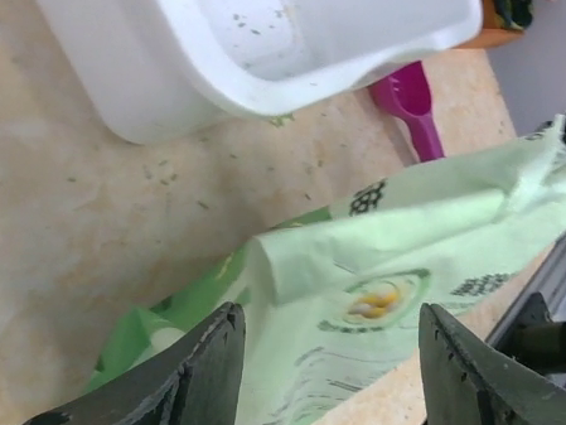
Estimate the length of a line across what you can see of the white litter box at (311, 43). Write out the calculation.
Real size ≈ 26.9 cm
Edge pixels: (61, 43), (459, 43)
Size in the image = 459 - 61 = 398 px
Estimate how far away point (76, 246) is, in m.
0.324
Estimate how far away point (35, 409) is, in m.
0.292
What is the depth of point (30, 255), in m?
0.305
